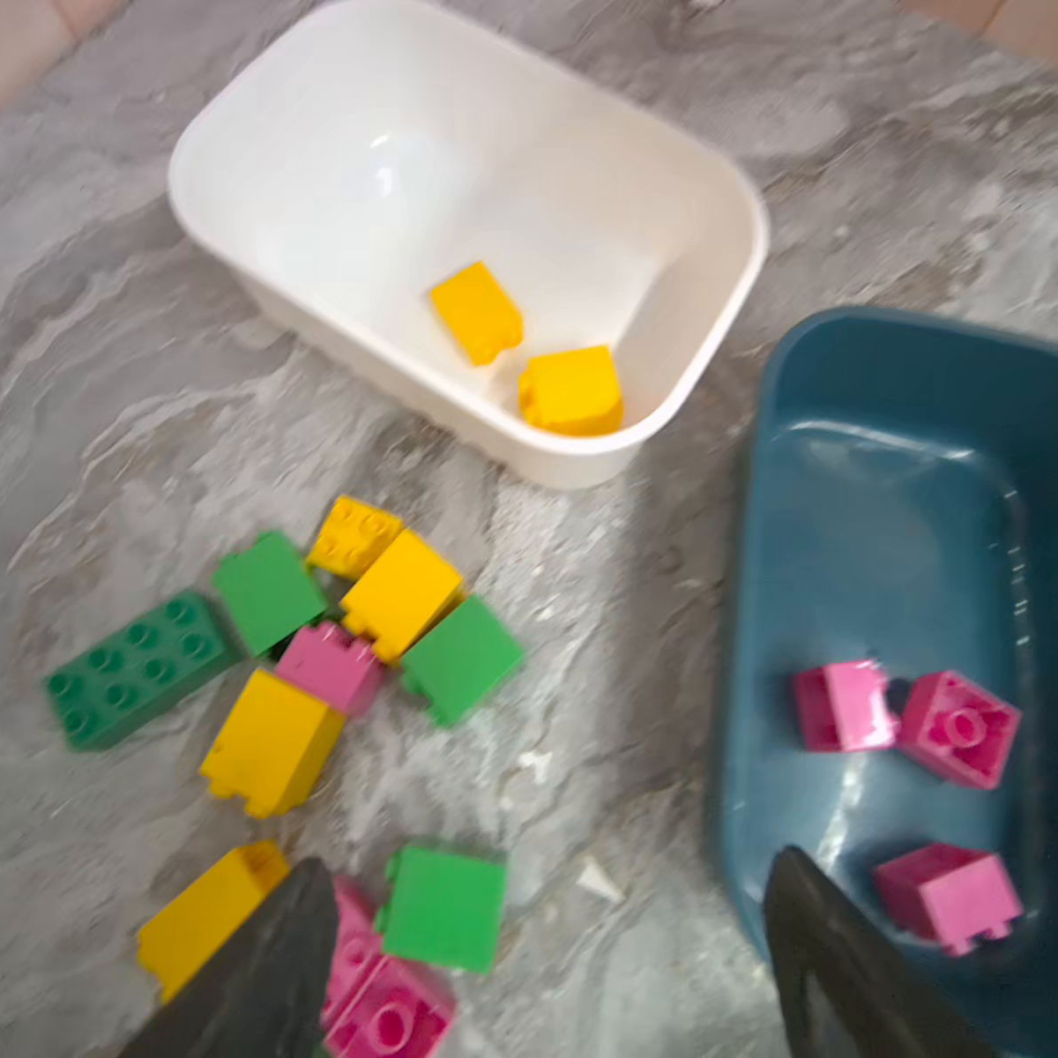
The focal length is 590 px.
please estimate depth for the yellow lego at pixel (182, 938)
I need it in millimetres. 202 millimetres.
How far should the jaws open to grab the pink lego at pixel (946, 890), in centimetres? 4.3 centimetres.
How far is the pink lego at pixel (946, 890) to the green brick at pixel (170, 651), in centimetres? 30.7 centimetres.
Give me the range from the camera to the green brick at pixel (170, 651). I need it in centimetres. 24.1 centimetres.
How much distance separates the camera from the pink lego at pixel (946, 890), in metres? 0.212 metres.
